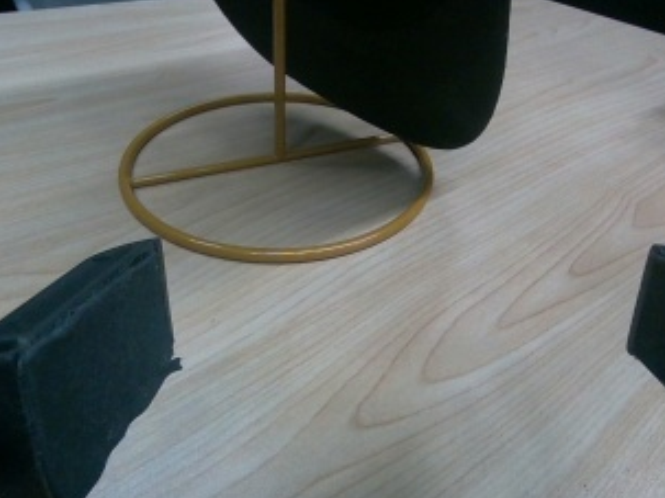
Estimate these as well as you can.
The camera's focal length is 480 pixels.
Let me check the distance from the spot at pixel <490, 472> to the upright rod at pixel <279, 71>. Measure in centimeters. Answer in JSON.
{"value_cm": 18.4}
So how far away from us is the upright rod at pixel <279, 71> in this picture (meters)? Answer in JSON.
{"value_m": 0.221}
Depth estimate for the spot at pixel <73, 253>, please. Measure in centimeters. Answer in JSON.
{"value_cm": 19.7}
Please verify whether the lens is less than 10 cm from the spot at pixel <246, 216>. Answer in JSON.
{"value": false}
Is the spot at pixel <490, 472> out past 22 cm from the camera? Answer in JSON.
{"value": false}
